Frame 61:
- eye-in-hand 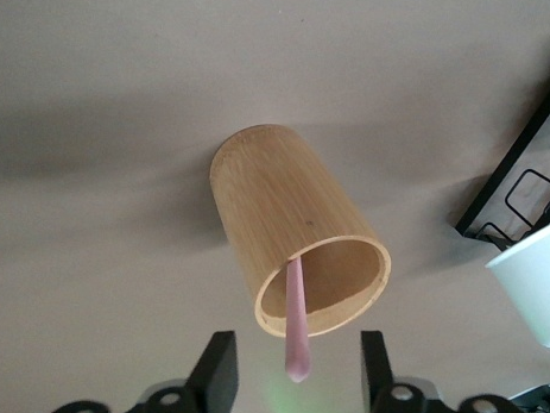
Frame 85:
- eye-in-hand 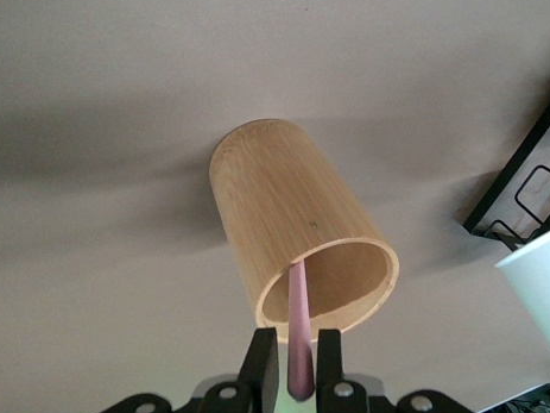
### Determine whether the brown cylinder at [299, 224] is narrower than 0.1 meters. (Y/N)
Y

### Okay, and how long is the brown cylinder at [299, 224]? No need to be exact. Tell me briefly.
Maybe 0.14 meters.

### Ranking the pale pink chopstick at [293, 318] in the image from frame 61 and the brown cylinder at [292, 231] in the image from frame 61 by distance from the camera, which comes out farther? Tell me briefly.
Probably the brown cylinder.

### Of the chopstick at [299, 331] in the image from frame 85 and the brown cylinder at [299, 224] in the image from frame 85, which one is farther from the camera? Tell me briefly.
The brown cylinder lies farther out.

